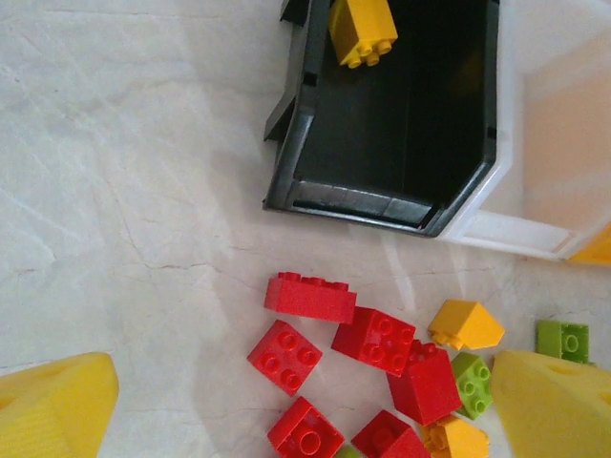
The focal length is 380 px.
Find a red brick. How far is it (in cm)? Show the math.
Pixel: (310, 296)
Edges: (307, 317), (314, 276)
Span in pixels = √((314 − 307)² + (317 − 276)²) = 42 px
True span ≈ 2.4 cm
Distance from the camera = focal length × true span ÷ span in pixels = 380 × 2.4 ÷ 42 = 21.7 cm
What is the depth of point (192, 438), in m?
0.216
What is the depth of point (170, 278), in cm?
22.2
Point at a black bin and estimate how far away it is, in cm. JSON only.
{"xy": [382, 114], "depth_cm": 28.3}
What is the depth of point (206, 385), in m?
0.222
